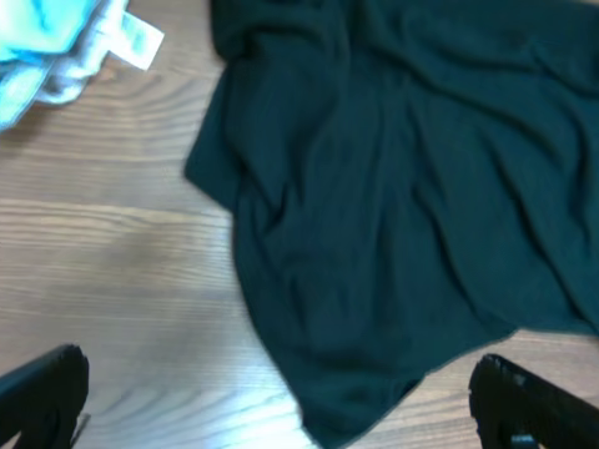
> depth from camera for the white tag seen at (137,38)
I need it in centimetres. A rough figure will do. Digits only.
36
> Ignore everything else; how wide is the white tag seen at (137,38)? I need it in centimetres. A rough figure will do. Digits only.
4
